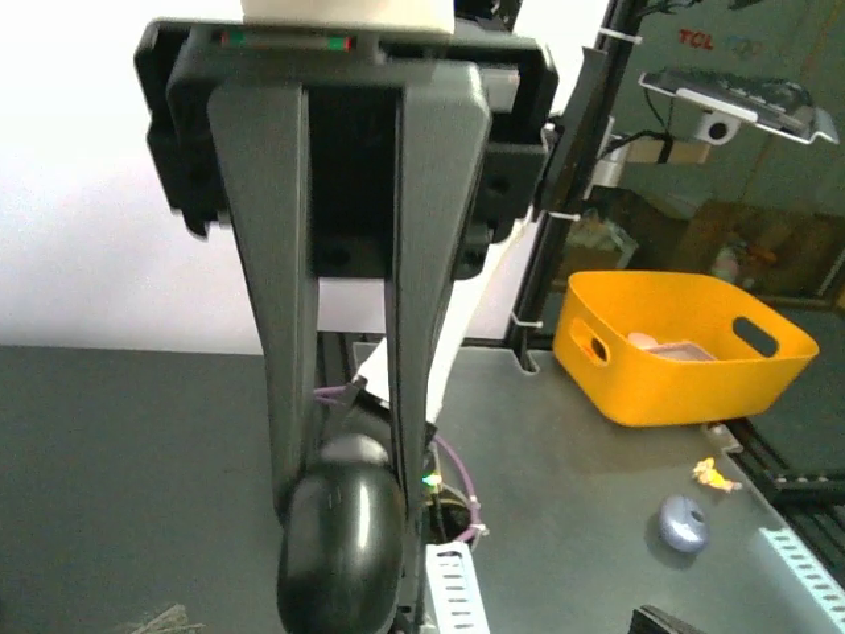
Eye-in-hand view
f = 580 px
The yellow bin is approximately 334 millimeters in width.
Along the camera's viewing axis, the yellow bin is 667 millimeters out.
